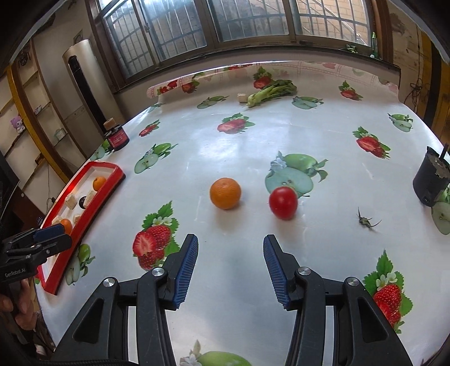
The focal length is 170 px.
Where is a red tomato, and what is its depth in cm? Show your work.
Pixel: (283, 201)
Opposite edges: (283, 186), (283, 219)
Size in pixels = 219 − 186 = 33 px
Real size ≈ 3.2 cm
Distance = focal length × real size / size in pixels = 170 × 3.2 / 33 = 16.5 cm
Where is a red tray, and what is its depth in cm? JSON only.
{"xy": [88, 212], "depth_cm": 22.7}
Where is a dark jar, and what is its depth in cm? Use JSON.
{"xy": [116, 136], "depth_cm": 38.3}
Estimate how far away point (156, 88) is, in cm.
48.9
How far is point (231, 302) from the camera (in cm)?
13.3
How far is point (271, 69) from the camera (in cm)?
41.6
